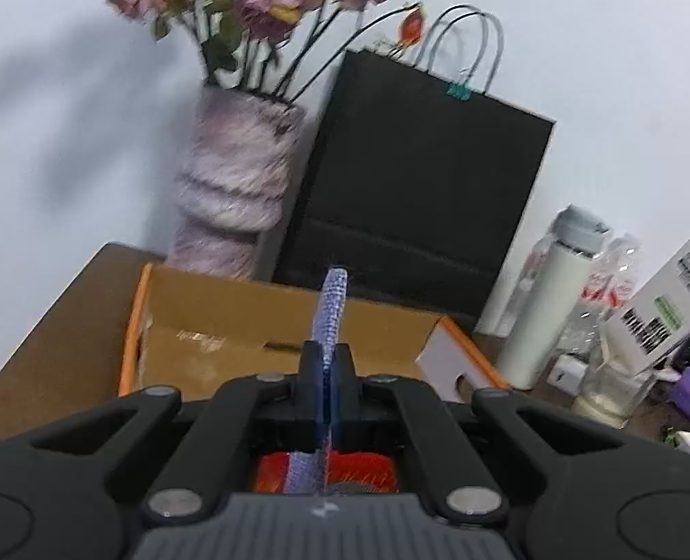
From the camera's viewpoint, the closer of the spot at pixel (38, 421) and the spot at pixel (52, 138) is the spot at pixel (38, 421).
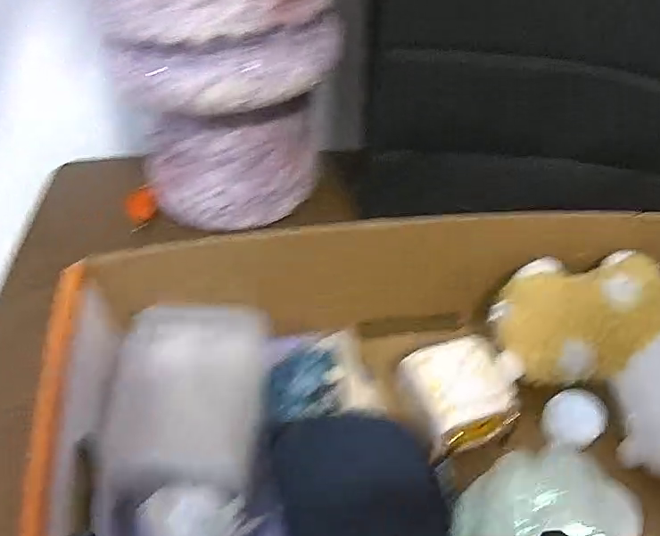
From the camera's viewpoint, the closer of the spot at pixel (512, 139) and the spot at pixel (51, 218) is the spot at pixel (512, 139).
